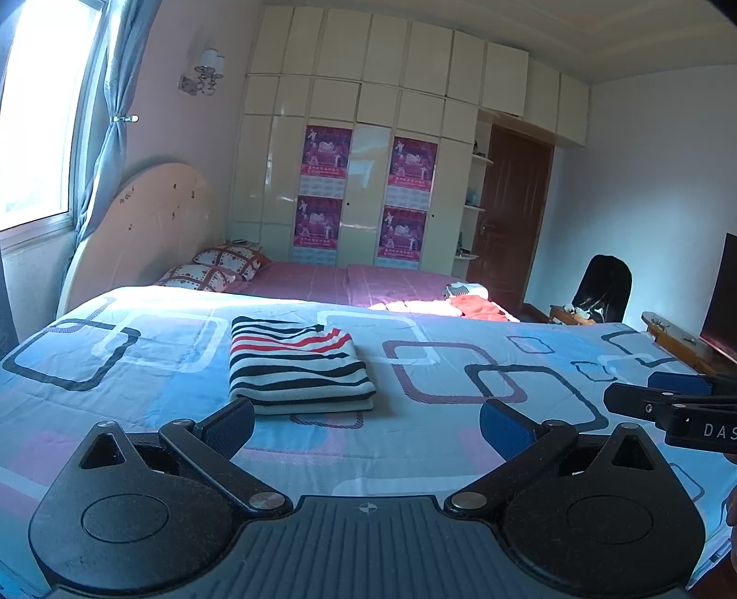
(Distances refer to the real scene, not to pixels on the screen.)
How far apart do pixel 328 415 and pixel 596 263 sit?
3106 mm

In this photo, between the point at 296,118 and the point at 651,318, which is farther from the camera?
the point at 296,118

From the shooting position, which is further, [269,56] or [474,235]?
[474,235]

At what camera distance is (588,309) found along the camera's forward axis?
264.3cm

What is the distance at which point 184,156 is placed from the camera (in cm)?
165.2

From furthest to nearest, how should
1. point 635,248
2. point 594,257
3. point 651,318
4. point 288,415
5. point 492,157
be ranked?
1. point 492,157
2. point 594,257
3. point 635,248
4. point 651,318
5. point 288,415

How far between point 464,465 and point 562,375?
43.4cm

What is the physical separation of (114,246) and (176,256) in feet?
2.111

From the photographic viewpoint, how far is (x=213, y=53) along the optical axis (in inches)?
50.85

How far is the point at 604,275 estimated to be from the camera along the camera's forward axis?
2.557m

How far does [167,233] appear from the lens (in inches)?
60.94

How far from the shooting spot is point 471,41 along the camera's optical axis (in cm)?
224.5

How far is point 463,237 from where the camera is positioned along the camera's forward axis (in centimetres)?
352.8

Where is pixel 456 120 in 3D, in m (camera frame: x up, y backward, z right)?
(1.791, -2.602, 0.771)

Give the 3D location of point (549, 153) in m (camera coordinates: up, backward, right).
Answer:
(1.963, -3.243, 2.089)

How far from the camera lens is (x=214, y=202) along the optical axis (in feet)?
7.090

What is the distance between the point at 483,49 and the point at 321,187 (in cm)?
203.9

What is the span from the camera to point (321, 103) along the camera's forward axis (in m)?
2.434

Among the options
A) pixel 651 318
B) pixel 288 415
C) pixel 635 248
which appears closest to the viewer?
pixel 288 415

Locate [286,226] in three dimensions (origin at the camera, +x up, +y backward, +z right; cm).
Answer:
(83.6, -284.1, -70.7)

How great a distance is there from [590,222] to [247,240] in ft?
10.844

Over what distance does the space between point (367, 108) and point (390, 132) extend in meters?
0.287

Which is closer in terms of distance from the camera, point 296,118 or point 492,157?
point 296,118
